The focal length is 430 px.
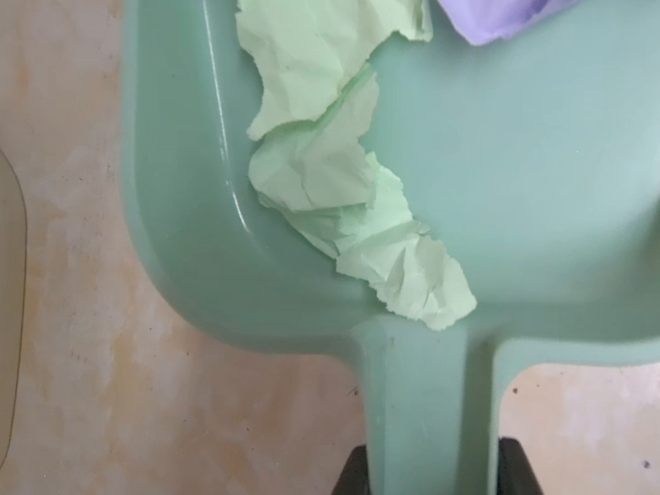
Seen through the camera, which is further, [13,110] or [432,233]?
[13,110]

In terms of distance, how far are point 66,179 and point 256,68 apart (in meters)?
0.13

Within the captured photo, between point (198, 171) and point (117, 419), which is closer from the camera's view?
point (198, 171)

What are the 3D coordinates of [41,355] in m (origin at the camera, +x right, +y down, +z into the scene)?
(-0.124, 0.045, 0.227)

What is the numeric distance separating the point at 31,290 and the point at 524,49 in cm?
22.8

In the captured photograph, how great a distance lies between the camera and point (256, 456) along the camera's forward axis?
0.19 metres

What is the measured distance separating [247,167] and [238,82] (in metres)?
0.02

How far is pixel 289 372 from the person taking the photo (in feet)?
0.58

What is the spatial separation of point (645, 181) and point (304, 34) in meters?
0.09

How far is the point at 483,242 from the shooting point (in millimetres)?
106

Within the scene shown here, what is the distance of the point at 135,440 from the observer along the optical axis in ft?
0.69

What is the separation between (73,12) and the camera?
202mm

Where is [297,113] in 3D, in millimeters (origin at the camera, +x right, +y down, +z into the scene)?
(-7, -31, 109)

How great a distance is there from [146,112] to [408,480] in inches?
3.60

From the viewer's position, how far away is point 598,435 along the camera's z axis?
0.13 meters

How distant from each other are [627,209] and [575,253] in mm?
16

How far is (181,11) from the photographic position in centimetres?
11.6

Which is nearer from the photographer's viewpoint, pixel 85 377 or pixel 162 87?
pixel 162 87

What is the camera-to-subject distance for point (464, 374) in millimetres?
77

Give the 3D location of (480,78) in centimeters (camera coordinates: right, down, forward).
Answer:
(3.9, -4.1, 10.2)

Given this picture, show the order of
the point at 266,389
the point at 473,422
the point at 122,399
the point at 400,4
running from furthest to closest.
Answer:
1. the point at 122,399
2. the point at 266,389
3. the point at 400,4
4. the point at 473,422

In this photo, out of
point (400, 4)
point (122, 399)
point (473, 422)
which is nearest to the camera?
point (473, 422)

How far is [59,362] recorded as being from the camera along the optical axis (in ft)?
0.73
